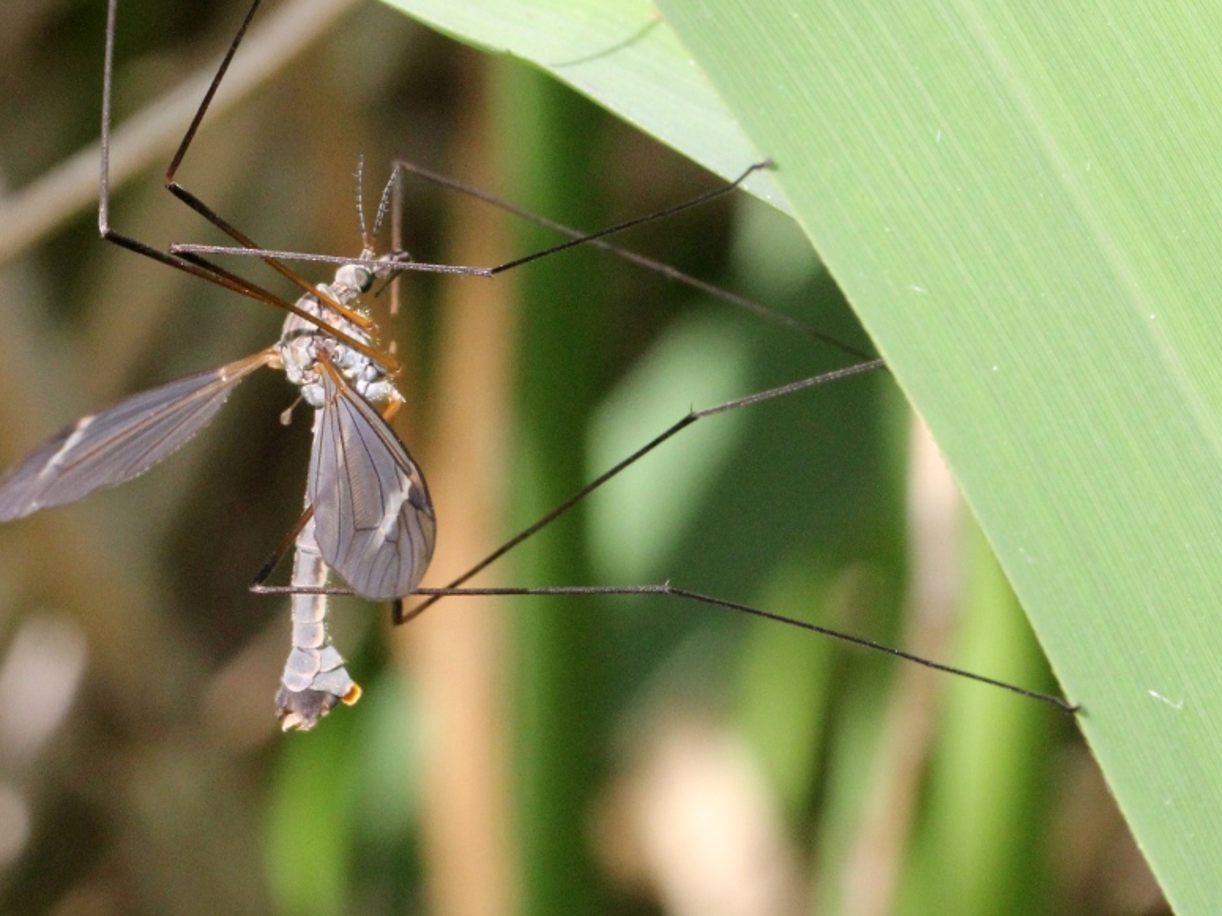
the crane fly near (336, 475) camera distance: 8.6 centimetres
